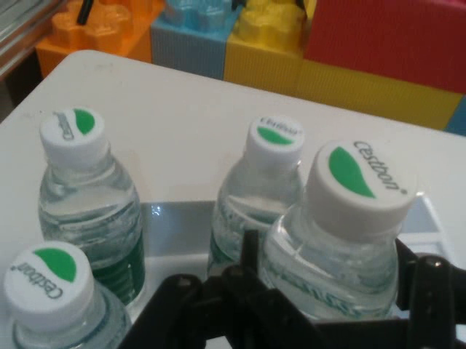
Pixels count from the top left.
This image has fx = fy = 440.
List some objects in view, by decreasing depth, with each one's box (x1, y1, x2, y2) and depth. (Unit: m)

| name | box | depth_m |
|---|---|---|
| blue toy block | [151, 0, 241, 80] | 0.865 |
| yellow toy block | [296, 60, 462, 129] | 0.856 |
| yellow toy block | [224, 0, 305, 95] | 0.851 |
| orange toy block | [36, 0, 164, 77] | 0.806 |
| red toy block | [304, 0, 466, 93] | 0.772 |
| white plastic tray | [132, 196, 454, 349] | 0.376 |

